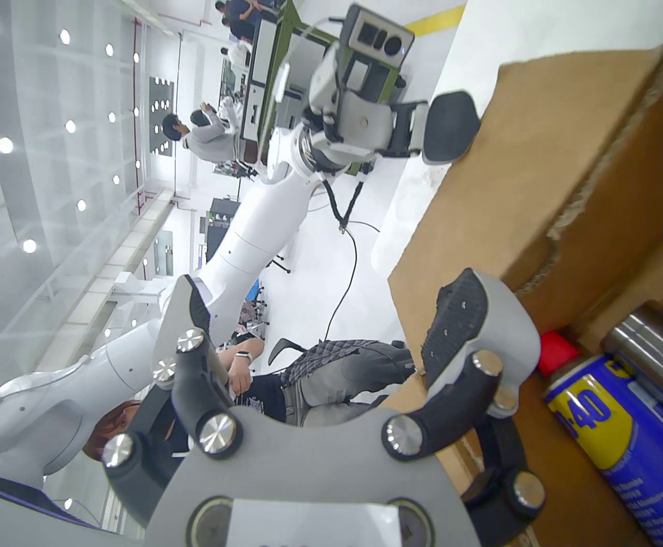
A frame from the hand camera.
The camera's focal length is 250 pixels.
How distant is point (209, 393) from point (69, 180)?
A: 12.821 metres
B: 6.302 metres
B
How far away does point (70, 336) sit from the point where this was shot?
A: 4.033 metres
B: 1.847 metres
A
please estimate depth for point (573, 204)
A: 0.110 metres
B: 0.051 metres
C: 0.236 metres
D: 0.024 metres
A
How long would a straight line from point (169, 185) to point (70, 336) be?
A: 2.462 metres
B: 3.703 metres
B
In terms of depth, which comes first from the camera: point (324, 176) or point (209, 393)?
A: point (324, 176)
B: point (209, 393)
B
For this photo, is point (169, 185) or point (524, 238) closer to the camera?
A: point (524, 238)
B: point (169, 185)
A
Work out how far point (69, 180) is from the camera's viewpoint.
A: 1.752 metres
B: 4.174 metres
C: 2.704 metres
D: 6.443 metres
B
